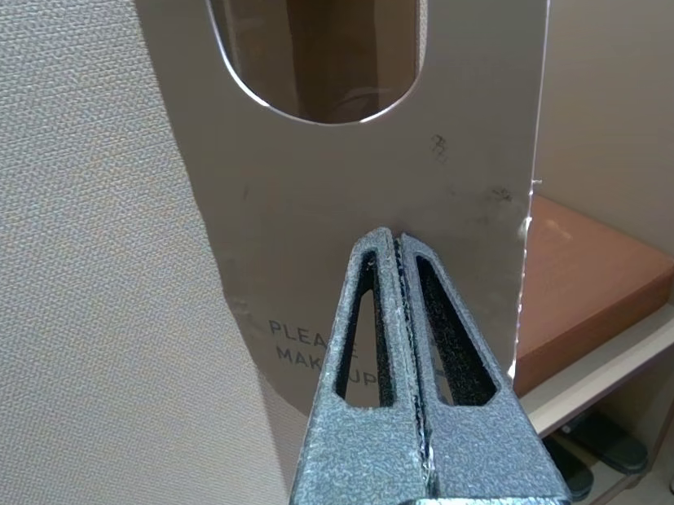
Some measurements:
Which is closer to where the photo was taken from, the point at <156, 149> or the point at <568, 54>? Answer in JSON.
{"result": "point at <156, 149>"}

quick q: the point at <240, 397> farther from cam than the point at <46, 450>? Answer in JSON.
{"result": true}

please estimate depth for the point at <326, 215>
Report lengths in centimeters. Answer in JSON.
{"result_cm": 13.4}

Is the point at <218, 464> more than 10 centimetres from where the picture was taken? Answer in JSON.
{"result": true}

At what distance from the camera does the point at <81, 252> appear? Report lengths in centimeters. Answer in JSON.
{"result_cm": 17.4}

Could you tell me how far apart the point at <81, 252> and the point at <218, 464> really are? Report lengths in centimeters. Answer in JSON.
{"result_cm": 13.0}

